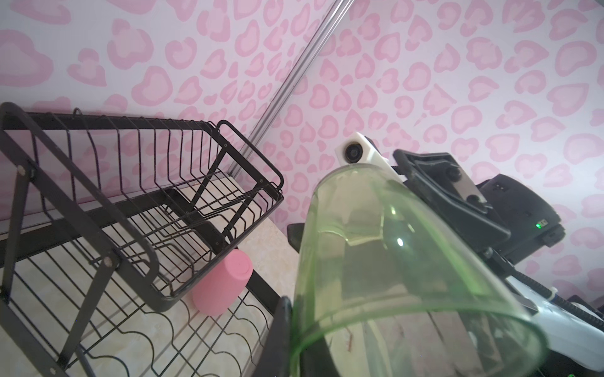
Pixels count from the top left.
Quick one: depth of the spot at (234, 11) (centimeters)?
39.8 centimeters

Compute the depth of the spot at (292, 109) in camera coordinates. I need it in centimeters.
73.5 centimeters

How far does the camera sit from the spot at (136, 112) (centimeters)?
38.2 centimeters

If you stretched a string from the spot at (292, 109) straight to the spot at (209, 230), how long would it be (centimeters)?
46.8 centimeters

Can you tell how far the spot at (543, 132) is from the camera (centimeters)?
53.8 centimeters

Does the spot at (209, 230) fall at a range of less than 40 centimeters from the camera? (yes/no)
no

